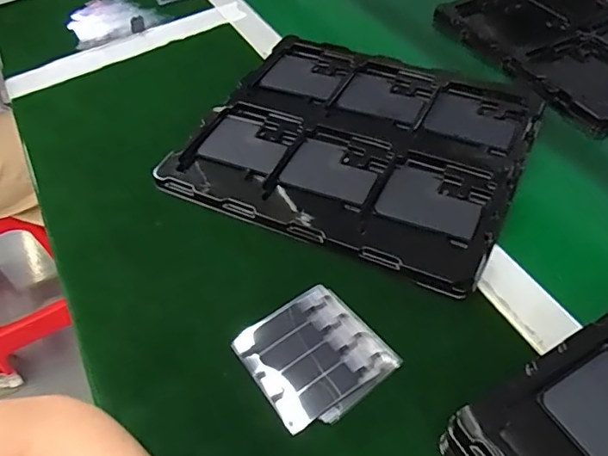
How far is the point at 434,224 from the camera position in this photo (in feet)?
1.511

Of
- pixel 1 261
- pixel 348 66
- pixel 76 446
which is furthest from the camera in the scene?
pixel 1 261

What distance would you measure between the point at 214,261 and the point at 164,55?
1.205ft

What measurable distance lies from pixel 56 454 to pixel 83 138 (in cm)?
39.6

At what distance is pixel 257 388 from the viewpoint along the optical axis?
376 millimetres

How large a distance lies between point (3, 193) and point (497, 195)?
29.38 inches

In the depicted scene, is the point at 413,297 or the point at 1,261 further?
the point at 1,261

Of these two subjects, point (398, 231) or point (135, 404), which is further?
point (398, 231)

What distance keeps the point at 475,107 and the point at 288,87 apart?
21.1cm

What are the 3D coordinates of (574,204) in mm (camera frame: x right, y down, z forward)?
(271, -24, 518)

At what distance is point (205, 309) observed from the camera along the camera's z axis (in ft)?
1.407

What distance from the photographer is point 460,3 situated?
69.5 cm

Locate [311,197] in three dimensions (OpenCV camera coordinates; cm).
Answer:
(0.7, -2.9, 48.8)

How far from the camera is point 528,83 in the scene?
58.2cm

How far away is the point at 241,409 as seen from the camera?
0.366 meters

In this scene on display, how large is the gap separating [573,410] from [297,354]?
186 millimetres

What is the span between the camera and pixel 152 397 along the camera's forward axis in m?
0.383

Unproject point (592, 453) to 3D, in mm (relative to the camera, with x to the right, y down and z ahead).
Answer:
(164, 128, 295)

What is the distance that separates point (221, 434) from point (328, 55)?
466 millimetres

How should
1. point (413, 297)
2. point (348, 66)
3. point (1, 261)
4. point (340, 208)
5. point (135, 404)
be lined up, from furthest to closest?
1. point (1, 261)
2. point (348, 66)
3. point (340, 208)
4. point (413, 297)
5. point (135, 404)

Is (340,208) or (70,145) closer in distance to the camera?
(340,208)

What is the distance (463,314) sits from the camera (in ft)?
1.353

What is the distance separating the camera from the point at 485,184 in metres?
0.486
